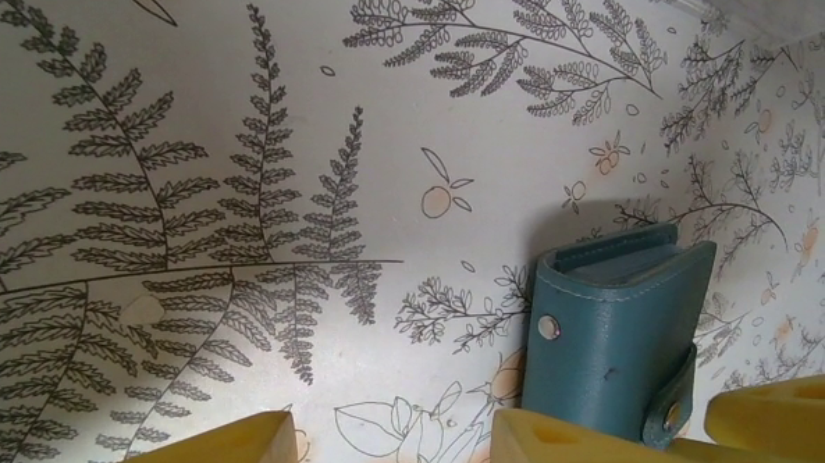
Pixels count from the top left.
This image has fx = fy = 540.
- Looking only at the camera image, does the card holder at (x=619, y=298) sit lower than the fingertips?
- No.
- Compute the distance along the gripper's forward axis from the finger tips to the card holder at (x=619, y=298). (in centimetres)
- Approx. 4cm.
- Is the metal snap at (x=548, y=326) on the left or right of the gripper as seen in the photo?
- Right.
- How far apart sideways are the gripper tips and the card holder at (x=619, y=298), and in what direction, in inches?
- 2in to the right.
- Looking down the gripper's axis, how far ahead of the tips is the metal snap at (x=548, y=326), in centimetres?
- Approx. 5cm.
